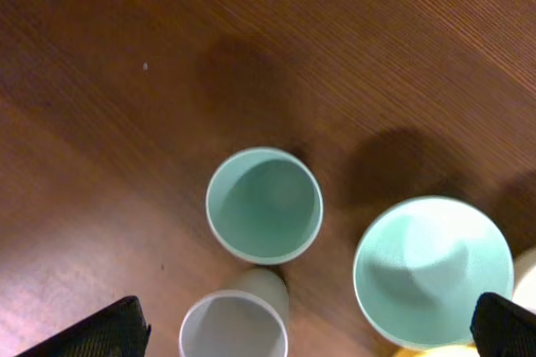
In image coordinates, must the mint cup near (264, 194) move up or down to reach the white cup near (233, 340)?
down
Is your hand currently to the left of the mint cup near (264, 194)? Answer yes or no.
no
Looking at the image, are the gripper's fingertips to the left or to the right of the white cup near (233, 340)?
right
